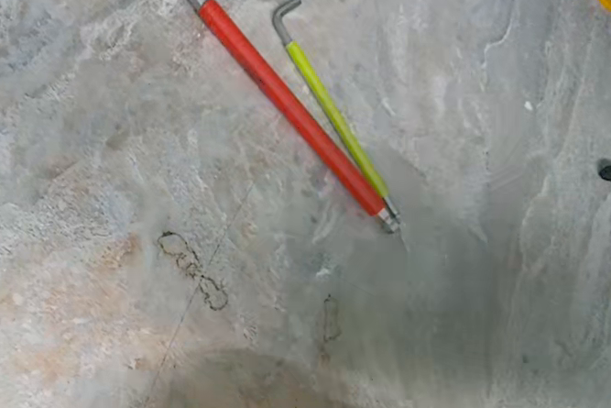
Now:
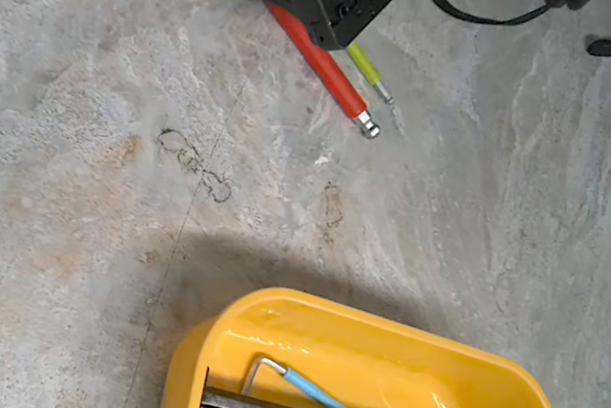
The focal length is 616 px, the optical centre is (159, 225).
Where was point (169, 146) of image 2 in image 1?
[168, 249]
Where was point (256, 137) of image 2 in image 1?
[257, 245]
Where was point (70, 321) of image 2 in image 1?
out of view
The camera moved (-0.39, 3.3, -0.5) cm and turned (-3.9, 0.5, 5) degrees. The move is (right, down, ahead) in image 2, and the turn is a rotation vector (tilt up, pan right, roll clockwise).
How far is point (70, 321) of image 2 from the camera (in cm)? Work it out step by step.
In image 1: out of view, so can't triangulate
Depth ≈ 33.2 cm
